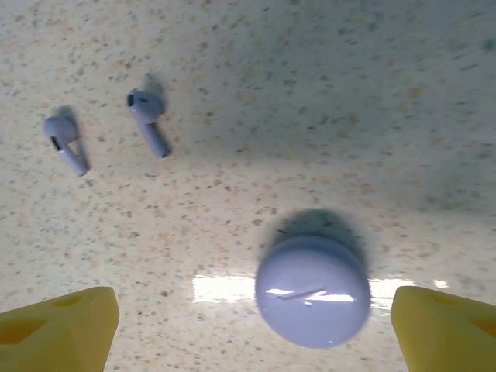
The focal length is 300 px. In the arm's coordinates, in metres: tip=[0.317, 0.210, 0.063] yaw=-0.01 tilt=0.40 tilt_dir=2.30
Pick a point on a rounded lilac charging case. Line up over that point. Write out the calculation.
Rounded lilac charging case: pixel (312, 291)
Spot straight below the gripper: (277, 257)
Error right in the picture ≈ 0.015 m
Error up in the picture ≈ -0.013 m
Picture right, in the arm's axes = (cos(yaw), sin(yaw)) = (cos(-0.01), sin(-0.01)) = (1.000, -0.010)
Picture up, in the arm's axes = (-sin(yaw), cos(yaw)) = (0.010, 1.000)
Move = error right * picture right + error up * picture up = 0.015 * (1.000, -0.010) + (-0.013) * (0.010, 1.000) = (0.015, -0.013) m
New position = tip + move = (0.317, 0.210) + (0.015, -0.013) = (0.332, 0.197) m
Length of the move = sqrt(0.015^2 + (-0.013)^2) = 0.01985 m
Lined up before moving (within 0.02 m)? 0.01985 < 0.02, so yes
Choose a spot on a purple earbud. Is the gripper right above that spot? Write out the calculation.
Purple earbud: pixel (145, 108)
Spot straight below the gripper: (277, 257)
Error right in the picture ≈ -0.061 m
Error up in the picture ≈ 0.063 m
Picture right, in the arm's axes = (cos(yaw), sin(yaw)) = (cos(-0.01), sin(-0.01)) = (1.000, -0.010)
Picture up, in the arm's axes = (-sin(yaw), cos(yaw)) = (0.010, 1.000)
Move = error right * picture right + error up * picture up = -0.061 * (1.000, -0.010) + 0.063 * (0.010, 1.000) = (-0.060, 0.064) m
New position = tip + move = (0.317, 0.210) + (-0.060, 0.064) = (0.257, 0.274) m
Length of the move = sqrt((-0.060)^2 + 0.064^2) = 0.088 m
Lined up (within 0.02 m)? 0.088 >= 0.02, so no
